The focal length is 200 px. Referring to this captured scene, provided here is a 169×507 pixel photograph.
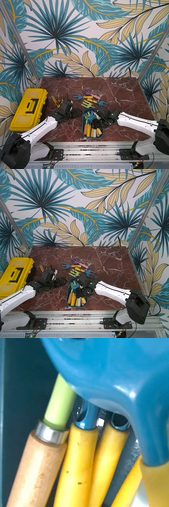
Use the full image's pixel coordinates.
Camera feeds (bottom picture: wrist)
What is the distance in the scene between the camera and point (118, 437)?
0.133 m

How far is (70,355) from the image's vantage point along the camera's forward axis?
0.279 ft

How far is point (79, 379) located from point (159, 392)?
3.3 centimetres

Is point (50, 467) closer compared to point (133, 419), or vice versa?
point (133, 419)

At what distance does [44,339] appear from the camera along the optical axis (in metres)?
0.090

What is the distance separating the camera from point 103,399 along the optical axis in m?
0.082

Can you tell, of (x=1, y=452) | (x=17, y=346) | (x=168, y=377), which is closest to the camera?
(x=168, y=377)

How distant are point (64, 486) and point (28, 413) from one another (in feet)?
0.165

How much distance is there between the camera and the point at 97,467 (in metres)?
0.145

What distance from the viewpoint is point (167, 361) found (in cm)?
6.5

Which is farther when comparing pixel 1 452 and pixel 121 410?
pixel 1 452

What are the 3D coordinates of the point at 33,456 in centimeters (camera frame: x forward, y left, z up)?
(12.5, 2.8, -1.9)

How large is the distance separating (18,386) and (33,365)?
1.6 centimetres

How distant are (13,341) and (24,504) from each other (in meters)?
0.089

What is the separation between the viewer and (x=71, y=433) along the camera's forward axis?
4.98 inches

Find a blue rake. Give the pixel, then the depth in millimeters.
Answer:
[138, 357], 69 millimeters

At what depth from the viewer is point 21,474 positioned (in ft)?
0.432

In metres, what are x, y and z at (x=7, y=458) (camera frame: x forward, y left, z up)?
(0.145, 0.048, -0.023)
